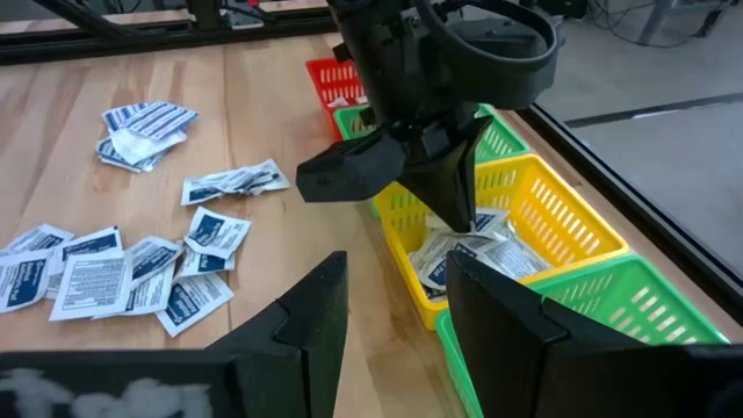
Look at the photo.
Question: One statement says the green bin @ (618, 290) is right of the image centre; another says it is left. Which should be rejected, the second or the first?
[1] the first [2] the second
Answer: [2]

Question: If the green bin @ (618, 290) swapped spots with whatever lies at the centre of the frame, would the green bin @ (618, 290) head right or left?
[1] left [2] right
Answer: [1]

